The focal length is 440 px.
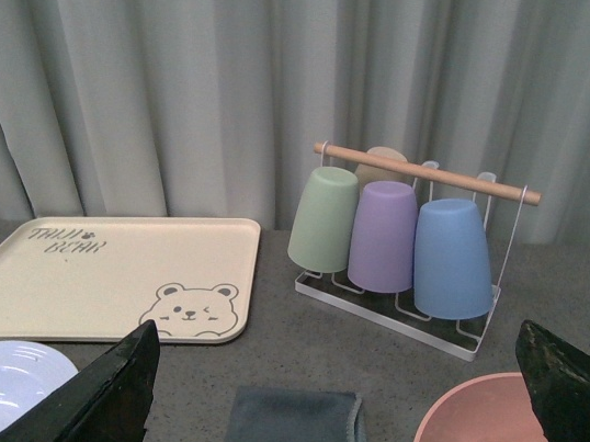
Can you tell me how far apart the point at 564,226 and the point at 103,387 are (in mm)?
770

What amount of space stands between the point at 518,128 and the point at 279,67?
0.364 metres

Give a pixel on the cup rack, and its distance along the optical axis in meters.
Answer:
[424,174], 0.479 meters

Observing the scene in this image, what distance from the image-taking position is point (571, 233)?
69.9 centimetres

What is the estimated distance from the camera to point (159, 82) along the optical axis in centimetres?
61.9

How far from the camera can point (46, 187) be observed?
68.3 centimetres

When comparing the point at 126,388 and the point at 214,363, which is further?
the point at 214,363

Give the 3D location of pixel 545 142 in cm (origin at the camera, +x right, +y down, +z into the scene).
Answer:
(36.7, -11.6, 64.0)

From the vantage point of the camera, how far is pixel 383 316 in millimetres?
504

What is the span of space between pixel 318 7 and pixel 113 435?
22.62 inches

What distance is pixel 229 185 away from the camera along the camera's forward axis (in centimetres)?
67.5

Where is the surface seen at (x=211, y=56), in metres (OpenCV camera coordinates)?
(-0.110, -0.215, 0.575)

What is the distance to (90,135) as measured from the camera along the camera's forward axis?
0.634 meters

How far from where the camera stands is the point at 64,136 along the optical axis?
667mm

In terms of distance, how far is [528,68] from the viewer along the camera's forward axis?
0.605 metres

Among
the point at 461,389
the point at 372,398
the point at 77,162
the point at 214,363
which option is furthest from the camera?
the point at 77,162

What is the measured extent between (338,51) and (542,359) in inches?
21.83

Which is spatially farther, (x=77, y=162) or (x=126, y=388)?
(x=77, y=162)
